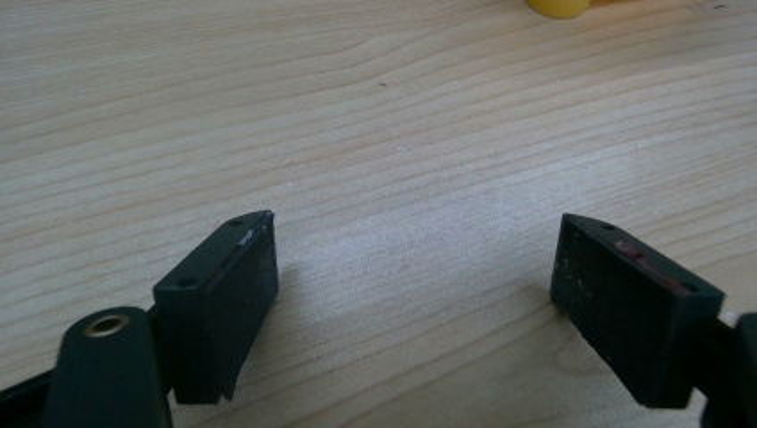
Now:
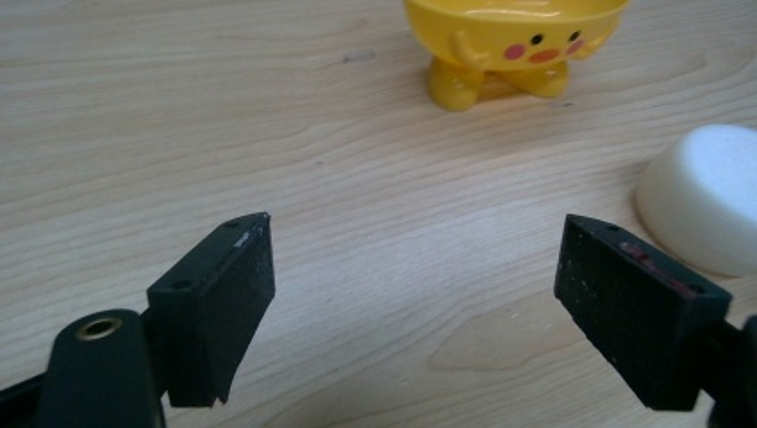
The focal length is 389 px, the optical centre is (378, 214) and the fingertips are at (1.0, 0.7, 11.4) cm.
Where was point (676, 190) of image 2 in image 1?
out of view
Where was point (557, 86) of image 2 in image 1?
out of view
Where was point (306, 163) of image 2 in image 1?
[365, 84]
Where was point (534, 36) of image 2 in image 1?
out of view
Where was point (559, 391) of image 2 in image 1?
out of view
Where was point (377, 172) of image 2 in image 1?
[461, 95]
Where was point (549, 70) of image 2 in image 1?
out of view
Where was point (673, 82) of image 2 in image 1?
out of view
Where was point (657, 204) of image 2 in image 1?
out of view
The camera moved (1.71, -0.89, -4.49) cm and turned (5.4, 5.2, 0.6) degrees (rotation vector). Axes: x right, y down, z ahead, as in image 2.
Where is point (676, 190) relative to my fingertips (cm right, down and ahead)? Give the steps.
Match in image 1: out of view, so can't triangulate
Estimated depth ≈ 16.2 cm
Right of the camera ≈ 12.6 cm
Down from the camera ≈ -1.0 cm
Offset = (right, down, depth) − fingertips = (12.6, -1.0, 16.2) − (1.0, 0.7, 11.4) = (11.6, -1.7, 4.8) cm
Would the fingertips close on that exact spot? no
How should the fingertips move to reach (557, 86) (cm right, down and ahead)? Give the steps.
Match in image 1: out of view, so can't triangulate
Estimated depth ≈ 23.0 cm
Right of the camera = (x − centre x) × depth ÷ focal length = (557 − 378) × 23.0 ÷ 389 = 10.6 cm
Down from the camera = (y − centre y) × depth ÷ focal length = (86 − 214) × 23.0 ÷ 389 = -7.6 cm
Offset = (right, down, depth) − fingertips = (10.6, -7.6, 23.0) − (1.0, 0.7, 11.4) = (9.6, -8.3, 11.6) cm
Would the fingertips close on that exact spot? no
